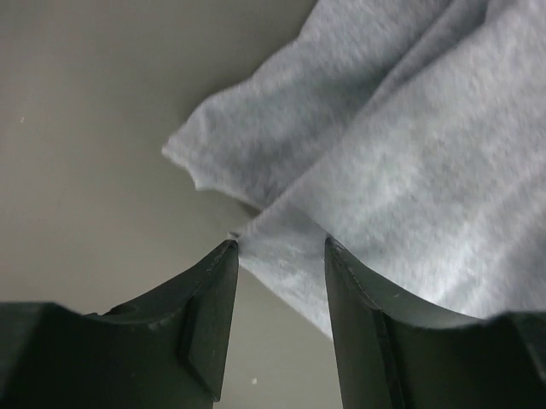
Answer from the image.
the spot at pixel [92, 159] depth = 183 millimetres.
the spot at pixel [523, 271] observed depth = 150 millimetres.
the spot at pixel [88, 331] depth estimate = 43 millimetres.
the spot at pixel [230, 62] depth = 151 millimetres.
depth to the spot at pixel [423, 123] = 131 millimetres.
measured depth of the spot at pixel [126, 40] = 152 millimetres.
